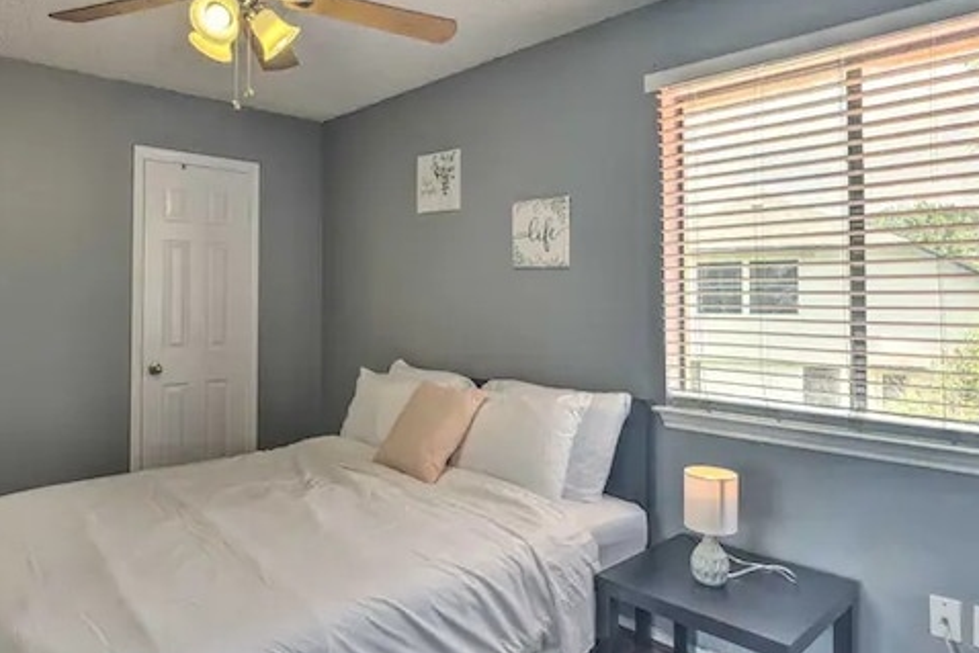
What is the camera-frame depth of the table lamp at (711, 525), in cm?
211.3
